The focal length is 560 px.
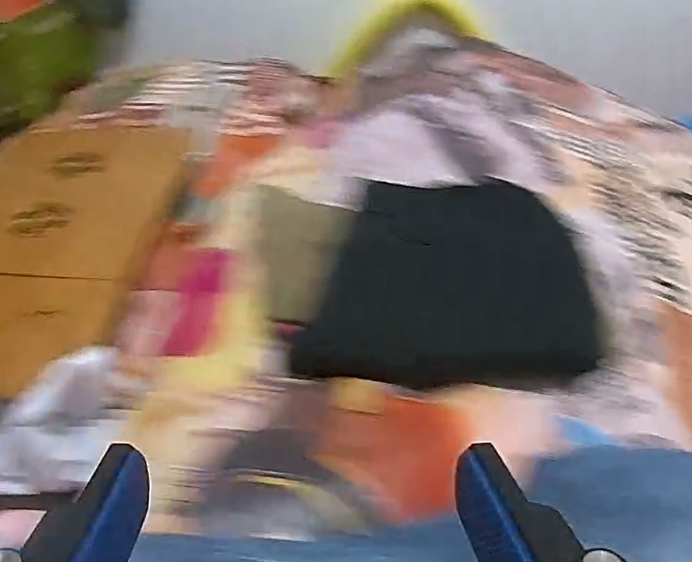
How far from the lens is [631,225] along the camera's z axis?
56.0 centimetres

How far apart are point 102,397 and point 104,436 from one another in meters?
0.037

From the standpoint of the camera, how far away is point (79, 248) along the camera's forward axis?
602mm

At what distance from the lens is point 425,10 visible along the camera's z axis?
144.9 cm

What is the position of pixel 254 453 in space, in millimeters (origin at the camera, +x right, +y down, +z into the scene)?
(-57, 108, 333)

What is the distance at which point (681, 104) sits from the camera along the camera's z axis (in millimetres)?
1535

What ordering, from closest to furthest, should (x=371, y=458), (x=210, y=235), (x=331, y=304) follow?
(x=371, y=458), (x=331, y=304), (x=210, y=235)

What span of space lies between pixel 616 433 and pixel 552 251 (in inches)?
7.46

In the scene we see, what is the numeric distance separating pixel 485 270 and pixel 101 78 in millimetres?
994

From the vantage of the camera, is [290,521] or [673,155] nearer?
[290,521]

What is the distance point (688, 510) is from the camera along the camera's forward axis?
0.248 m

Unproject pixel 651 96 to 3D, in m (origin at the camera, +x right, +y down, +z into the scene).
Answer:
(1.001, -0.608, 1.543)

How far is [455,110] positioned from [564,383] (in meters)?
0.457

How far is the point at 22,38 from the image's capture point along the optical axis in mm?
1161

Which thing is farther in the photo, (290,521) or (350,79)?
(350,79)

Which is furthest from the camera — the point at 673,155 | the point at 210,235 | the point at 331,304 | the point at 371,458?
the point at 673,155

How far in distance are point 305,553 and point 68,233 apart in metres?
0.524

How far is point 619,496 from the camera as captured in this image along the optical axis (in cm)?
25.9

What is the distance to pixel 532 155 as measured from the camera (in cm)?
68.1

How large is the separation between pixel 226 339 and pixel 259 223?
12.1 cm

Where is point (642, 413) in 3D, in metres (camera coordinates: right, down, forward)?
(0.205, 0.087, 0.334)

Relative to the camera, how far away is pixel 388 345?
1.341 feet

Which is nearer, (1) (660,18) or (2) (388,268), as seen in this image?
(2) (388,268)
